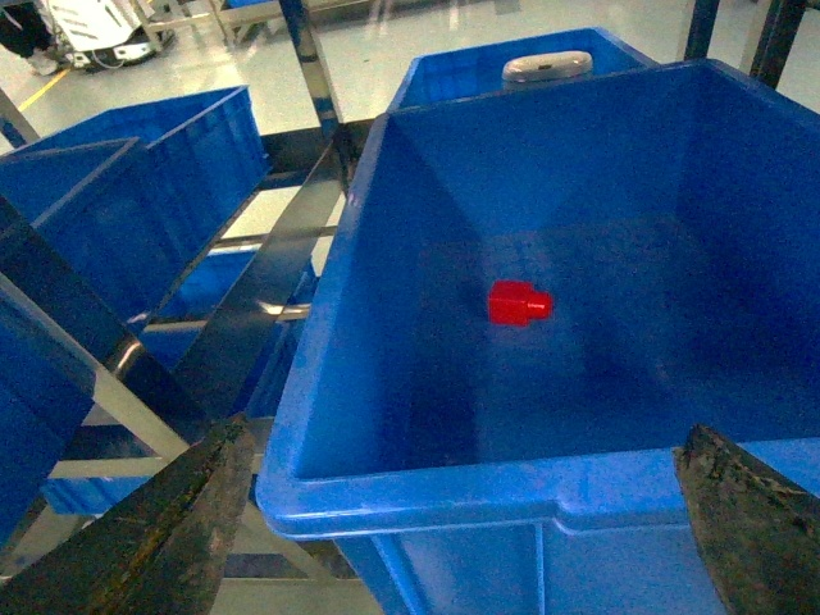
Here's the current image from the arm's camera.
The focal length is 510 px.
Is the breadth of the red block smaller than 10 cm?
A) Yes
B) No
A) Yes

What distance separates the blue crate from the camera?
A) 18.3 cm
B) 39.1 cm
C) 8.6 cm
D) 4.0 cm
A) 18.3 cm

